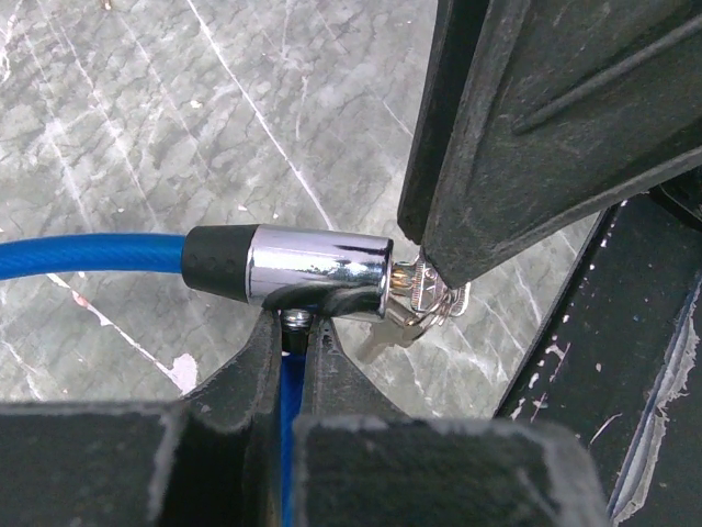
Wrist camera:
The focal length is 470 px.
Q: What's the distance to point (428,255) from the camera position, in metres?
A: 0.109 m
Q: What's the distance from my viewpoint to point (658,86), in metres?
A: 0.095 m
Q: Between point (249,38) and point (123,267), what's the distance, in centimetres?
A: 19.8 cm
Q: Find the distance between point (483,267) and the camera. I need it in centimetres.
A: 10.8 cm
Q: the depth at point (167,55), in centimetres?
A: 26.5 cm
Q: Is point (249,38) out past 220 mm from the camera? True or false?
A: True
